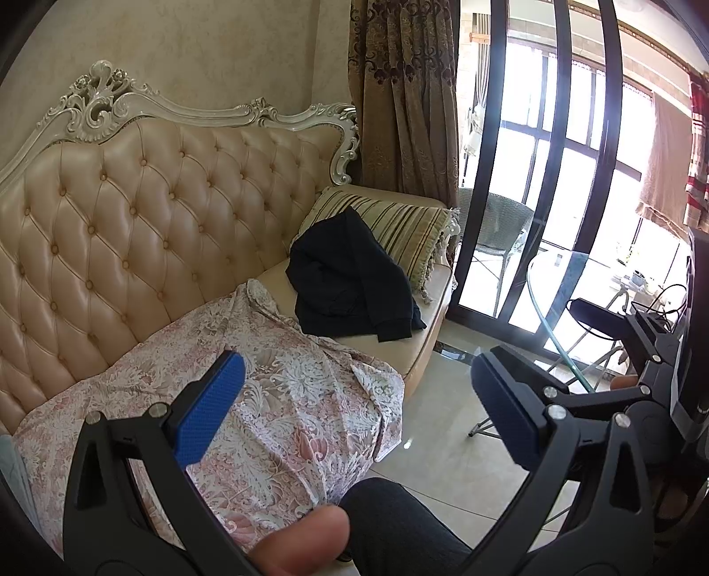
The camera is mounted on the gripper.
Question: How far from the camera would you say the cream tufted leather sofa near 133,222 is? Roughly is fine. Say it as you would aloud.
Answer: fifty-three centimetres

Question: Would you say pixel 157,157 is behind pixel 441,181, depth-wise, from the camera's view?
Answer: no

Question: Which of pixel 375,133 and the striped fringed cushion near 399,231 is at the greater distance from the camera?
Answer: pixel 375,133

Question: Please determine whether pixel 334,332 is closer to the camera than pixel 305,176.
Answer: yes

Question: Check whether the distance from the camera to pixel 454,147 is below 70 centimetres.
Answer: no

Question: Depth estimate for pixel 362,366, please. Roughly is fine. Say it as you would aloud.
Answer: fifty-seven centimetres

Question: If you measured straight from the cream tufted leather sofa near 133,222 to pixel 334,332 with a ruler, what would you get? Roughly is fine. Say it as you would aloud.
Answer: sixty-two centimetres

